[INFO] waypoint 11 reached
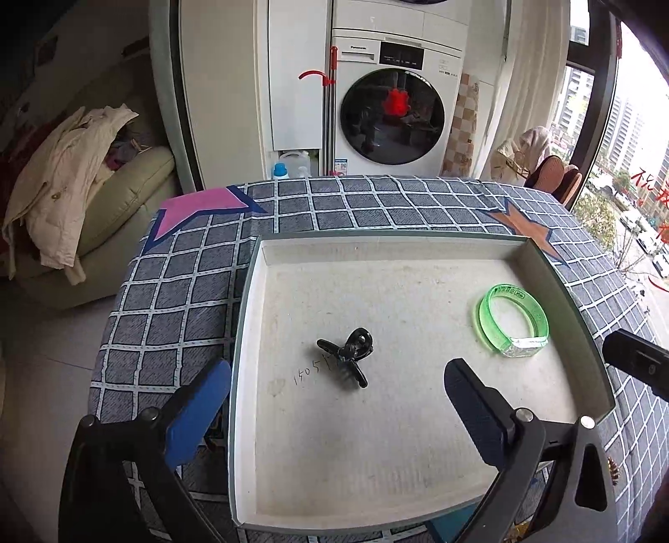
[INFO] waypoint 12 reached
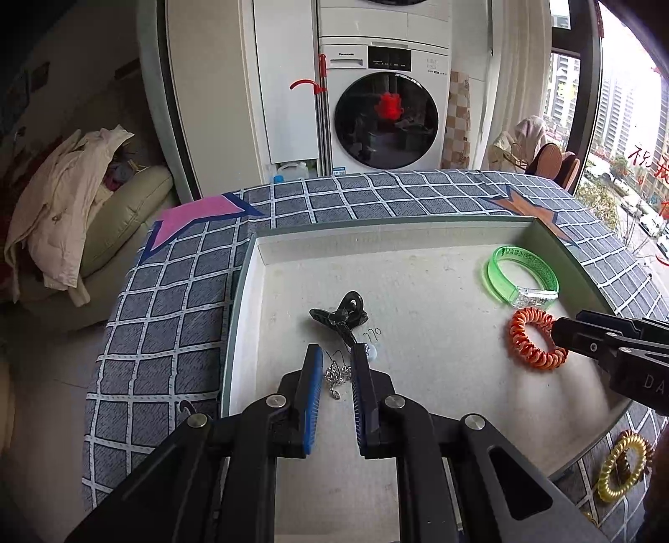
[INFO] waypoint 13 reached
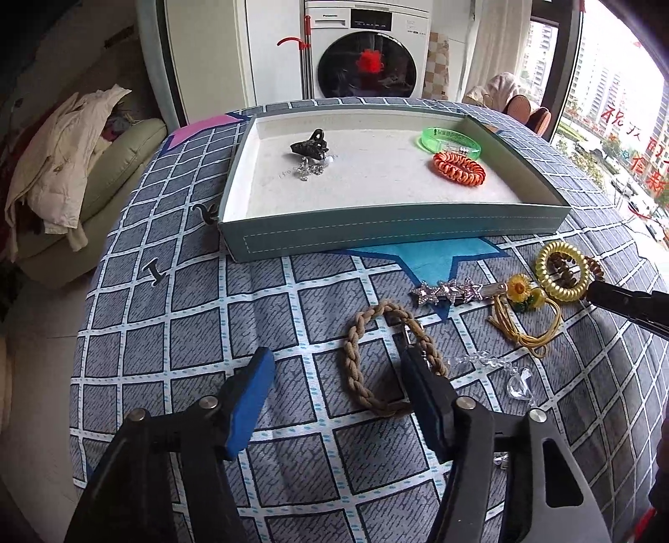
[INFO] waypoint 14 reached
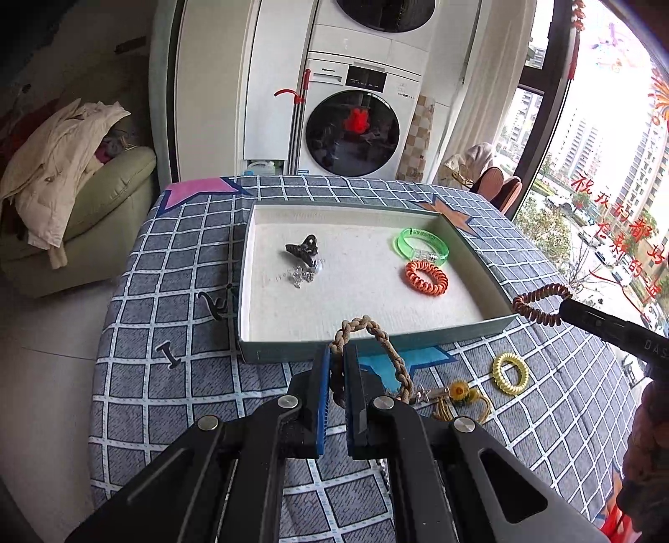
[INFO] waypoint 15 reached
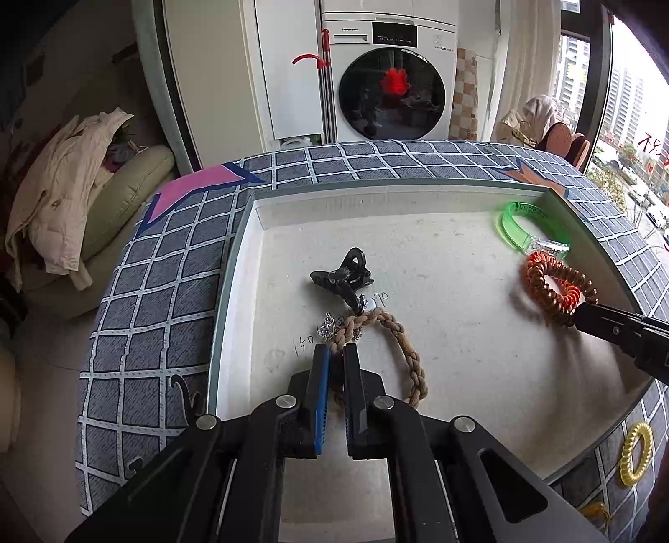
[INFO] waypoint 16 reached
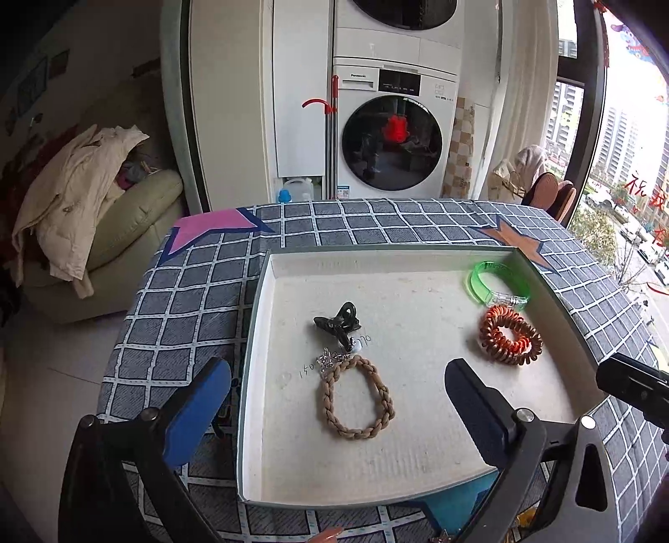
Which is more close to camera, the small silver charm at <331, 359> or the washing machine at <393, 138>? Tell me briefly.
Looks like the small silver charm.
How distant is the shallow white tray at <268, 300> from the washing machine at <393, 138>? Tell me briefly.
Just about 113.5 cm.
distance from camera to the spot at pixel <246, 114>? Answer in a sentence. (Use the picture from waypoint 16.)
The depth is 70.2 cm.
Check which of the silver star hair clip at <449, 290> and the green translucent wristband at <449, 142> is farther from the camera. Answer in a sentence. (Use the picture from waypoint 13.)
The green translucent wristband is farther.
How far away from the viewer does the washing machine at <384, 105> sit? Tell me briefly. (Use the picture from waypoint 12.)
Looks like 92.5 cm.
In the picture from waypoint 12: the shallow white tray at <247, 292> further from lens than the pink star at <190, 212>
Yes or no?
No.
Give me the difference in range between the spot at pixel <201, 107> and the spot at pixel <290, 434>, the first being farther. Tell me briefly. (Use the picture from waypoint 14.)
Around 63.0 cm, I think.
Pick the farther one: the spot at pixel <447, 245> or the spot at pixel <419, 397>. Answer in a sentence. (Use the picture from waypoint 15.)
The spot at pixel <447, 245> is more distant.
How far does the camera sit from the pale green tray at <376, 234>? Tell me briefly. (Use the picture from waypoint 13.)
Looks like 15.9 cm.
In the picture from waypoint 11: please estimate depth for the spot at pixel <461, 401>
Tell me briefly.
Around 8.6 cm.
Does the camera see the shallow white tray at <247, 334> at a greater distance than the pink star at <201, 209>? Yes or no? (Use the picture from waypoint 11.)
No.
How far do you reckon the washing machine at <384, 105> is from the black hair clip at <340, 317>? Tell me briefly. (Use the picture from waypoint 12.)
Estimated: 114.5 cm.
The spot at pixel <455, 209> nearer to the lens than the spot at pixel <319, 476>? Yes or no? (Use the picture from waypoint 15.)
No.
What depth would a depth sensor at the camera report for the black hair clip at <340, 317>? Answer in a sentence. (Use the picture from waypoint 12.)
The camera is 15.5 cm from the black hair clip at <340, 317>.
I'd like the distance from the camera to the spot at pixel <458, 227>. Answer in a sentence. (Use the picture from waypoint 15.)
The camera is 19.4 cm from the spot at pixel <458, 227>.
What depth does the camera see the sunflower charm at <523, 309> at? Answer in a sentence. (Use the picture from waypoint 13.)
It's roughly 13.9 cm from the lens.
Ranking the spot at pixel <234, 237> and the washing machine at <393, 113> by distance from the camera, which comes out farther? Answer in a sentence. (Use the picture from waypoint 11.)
The more distant is the washing machine at <393, 113>.
